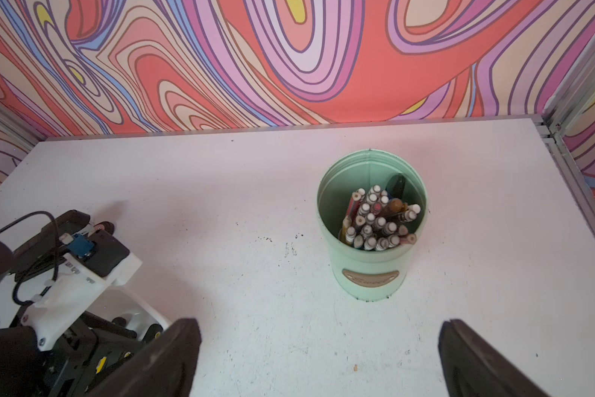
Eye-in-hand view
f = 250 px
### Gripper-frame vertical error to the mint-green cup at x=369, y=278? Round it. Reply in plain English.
The gripper's vertical error to the mint-green cup at x=369, y=278, expressed in its own frame, is 4 in down.

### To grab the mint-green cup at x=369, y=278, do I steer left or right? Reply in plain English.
With the gripper as reference, the mint-green cup at x=369, y=278 sits to the right.

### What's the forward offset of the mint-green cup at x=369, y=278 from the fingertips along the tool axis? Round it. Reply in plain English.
Ignoring sideways offset, the mint-green cup at x=369, y=278 is ahead of the fingertips along the approach axis by 5 in.

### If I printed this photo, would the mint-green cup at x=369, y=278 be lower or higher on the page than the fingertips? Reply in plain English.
The mint-green cup at x=369, y=278 is higher in the photo.

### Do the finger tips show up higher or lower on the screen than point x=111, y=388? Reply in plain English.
In the picture, the finger tips appear higher than point x=111, y=388.

